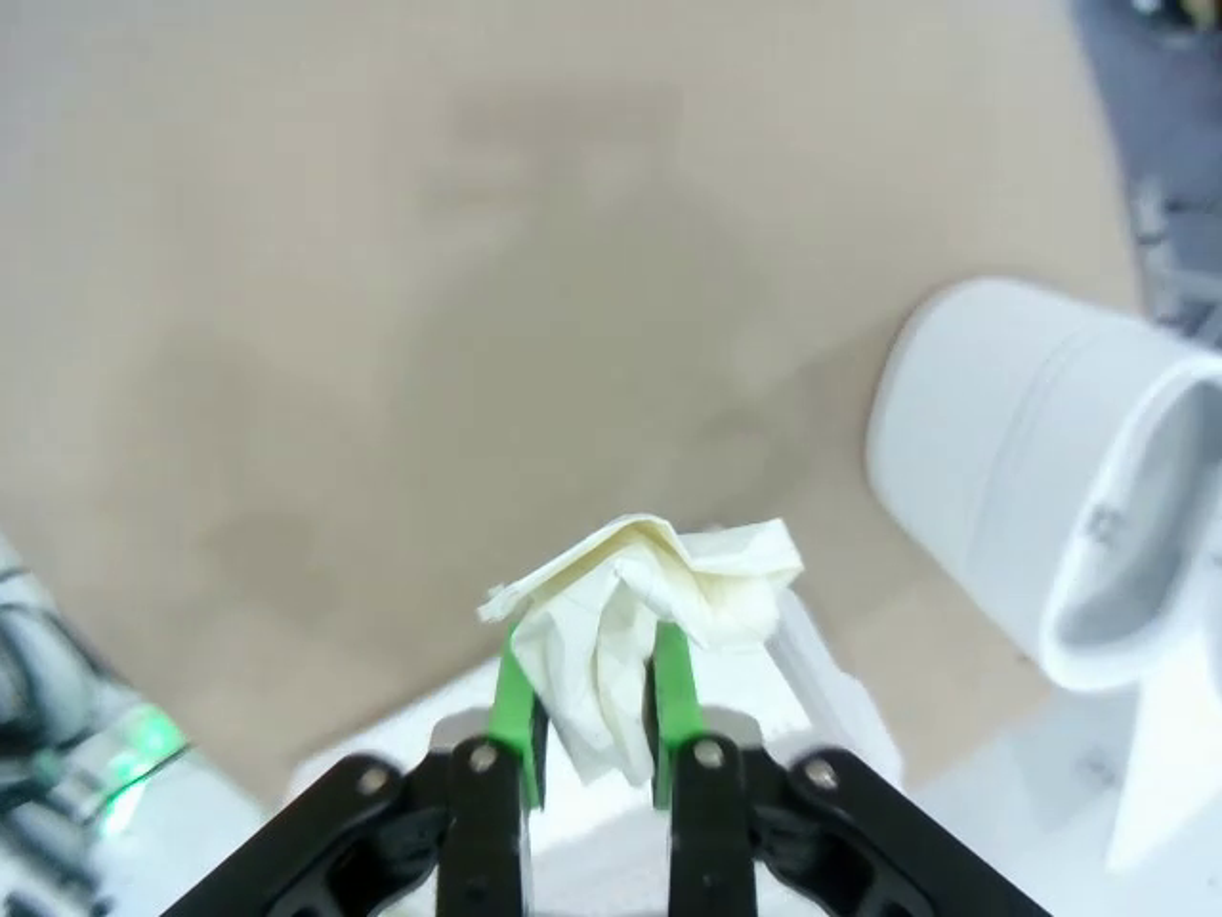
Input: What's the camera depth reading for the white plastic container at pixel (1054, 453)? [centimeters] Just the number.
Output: 18.9
